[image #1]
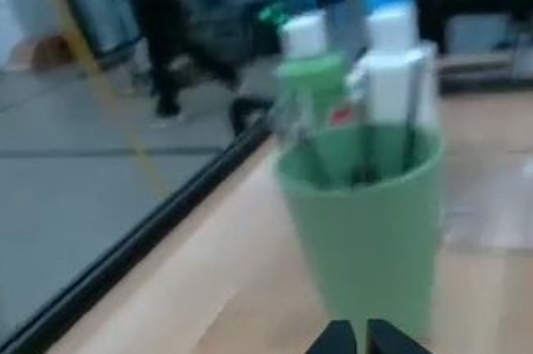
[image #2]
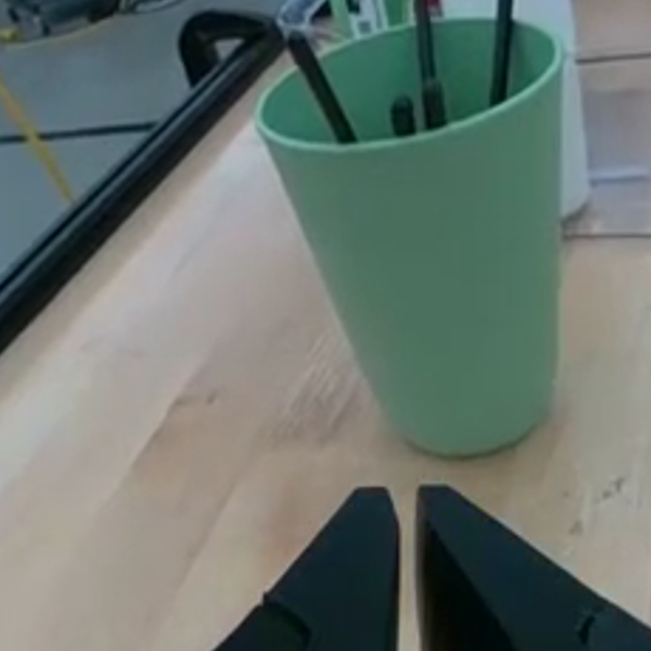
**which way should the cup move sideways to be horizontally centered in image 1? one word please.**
left

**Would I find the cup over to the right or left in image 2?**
right

